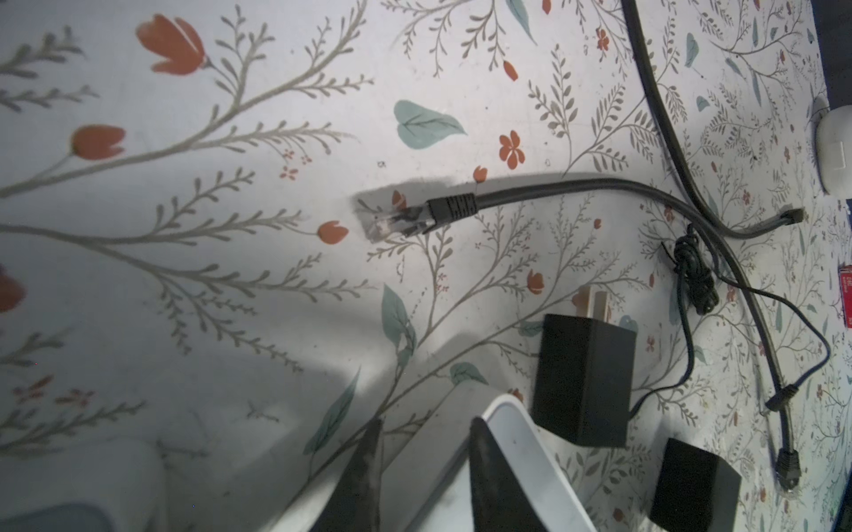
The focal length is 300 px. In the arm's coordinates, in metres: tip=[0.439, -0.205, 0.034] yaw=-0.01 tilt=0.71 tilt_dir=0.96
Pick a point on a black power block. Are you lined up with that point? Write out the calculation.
Black power block: at (582, 382)
Where the gripper would land if lowered straight down: (401, 418)
Offset right in the picture: about 0.071 m
Offset up in the picture: about 0.008 m
Picture right, in the arm's axes = (cos(yaw), sin(yaw)) = (cos(-0.01), sin(-0.01)) = (1.000, -0.010)
Picture up, in the arm's axes = (-sin(yaw), cos(yaw)) = (0.010, 1.000)
Move = offset right * picture right + offset up * picture up = 0.071 * (1.000, -0.010) + 0.008 * (0.010, 1.000) = (0.071, 0.007) m
Goal = tip + move = (0.439, -0.205) + (0.071, 0.007) = (0.510, -0.198) m
Length of the move = sqrt(0.071^2 + 0.007^2) = 0.071 m
Lined up (within 0.02 m)? 0.071 >= 0.02, so no
